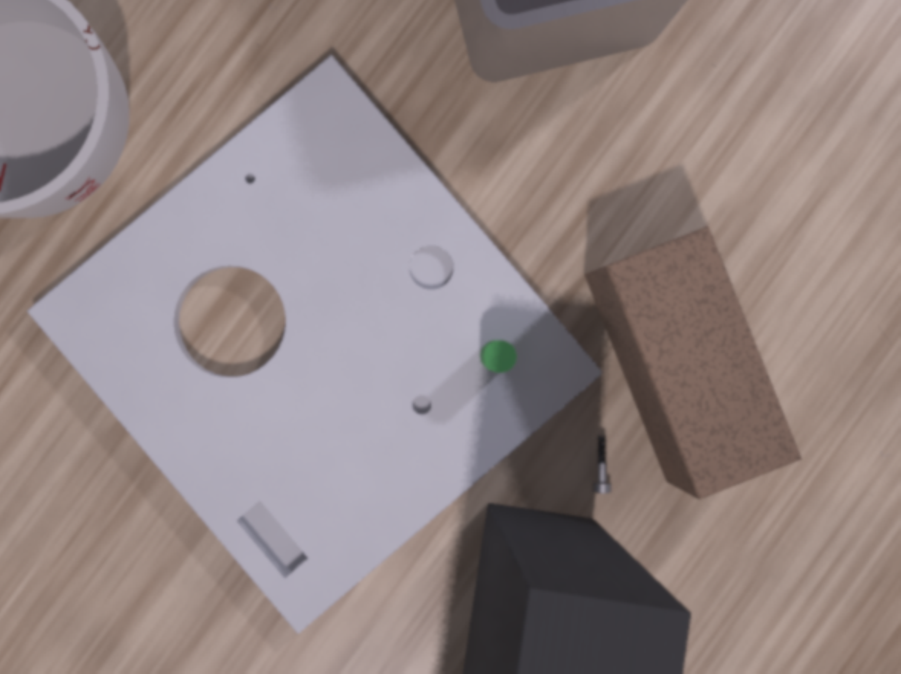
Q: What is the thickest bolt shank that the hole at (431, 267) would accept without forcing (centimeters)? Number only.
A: 2
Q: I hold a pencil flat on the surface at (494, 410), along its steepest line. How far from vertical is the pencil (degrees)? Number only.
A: 90
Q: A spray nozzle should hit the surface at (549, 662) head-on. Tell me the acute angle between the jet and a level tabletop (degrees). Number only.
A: 90
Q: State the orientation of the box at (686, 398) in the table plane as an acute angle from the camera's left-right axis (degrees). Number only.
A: 69
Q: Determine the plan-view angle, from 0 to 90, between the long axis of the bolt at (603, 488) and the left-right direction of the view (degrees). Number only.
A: 90
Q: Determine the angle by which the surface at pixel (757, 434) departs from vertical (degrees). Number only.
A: 90
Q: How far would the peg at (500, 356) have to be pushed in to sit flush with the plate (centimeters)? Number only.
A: 2
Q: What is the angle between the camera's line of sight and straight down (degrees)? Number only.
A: 2
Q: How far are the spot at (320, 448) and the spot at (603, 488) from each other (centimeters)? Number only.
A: 11
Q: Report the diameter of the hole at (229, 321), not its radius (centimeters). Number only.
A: 4
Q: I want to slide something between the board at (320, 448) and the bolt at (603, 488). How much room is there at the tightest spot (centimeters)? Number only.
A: 2
